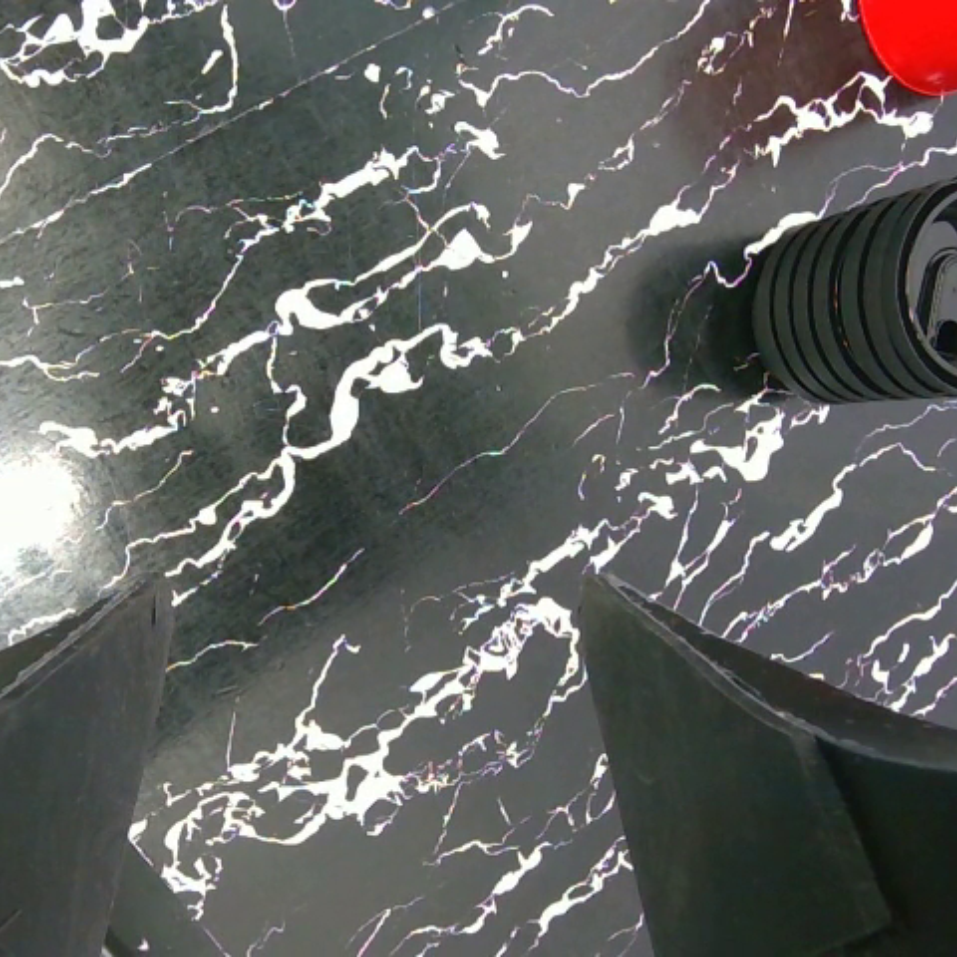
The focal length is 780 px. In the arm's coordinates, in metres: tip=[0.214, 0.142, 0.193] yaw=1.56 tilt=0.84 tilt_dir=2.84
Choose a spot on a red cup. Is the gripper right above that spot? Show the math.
Red cup: pixel (940, 48)
Where the gripper would land: (244, 501)
Error right in the picture ≈ 0.334 m
Error up in the picture ≈ 0.212 m
Picture right, in the arm's axes = (cos(yaw), sin(yaw)) = (cos(1.56), sin(1.56)) = (0.011, 1.000)
Picture up, in the arm's axes = (-sin(yaw), cos(yaw)) = (-1.000, 0.011)
Move = error right · picture right + error up · picture up = 0.334 · (0.011, 1.000) + 0.212 · (-1.000, 0.011) = (-0.208, 0.336) m
Target = tip + move = (0.214, 0.142) + (-0.208, 0.336) = (0.006, 0.478) m
Distance to move = √((-0.208)² + 0.336²) = 0.395 m
Lined up (within 0.02 m)? 0.395 ≥ 0.02, so no
